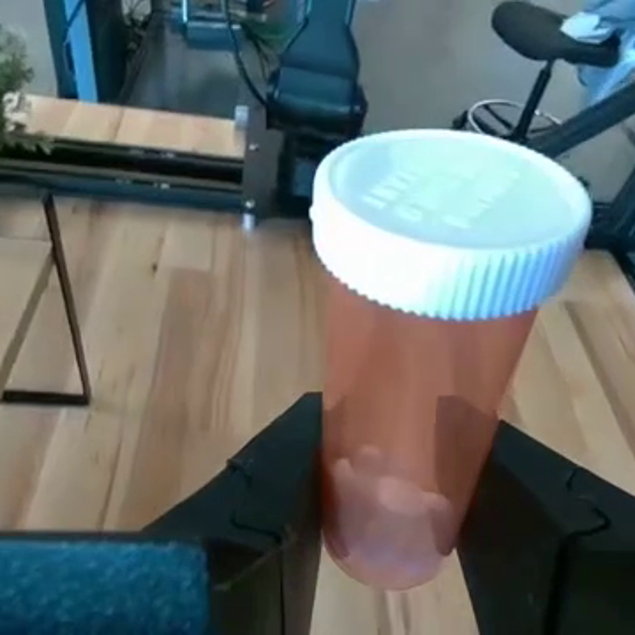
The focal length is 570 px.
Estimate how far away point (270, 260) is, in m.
0.544
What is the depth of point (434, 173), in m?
0.064
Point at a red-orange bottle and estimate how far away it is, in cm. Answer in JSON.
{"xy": [452, 217], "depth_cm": 5.7}
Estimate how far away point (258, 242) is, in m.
0.557
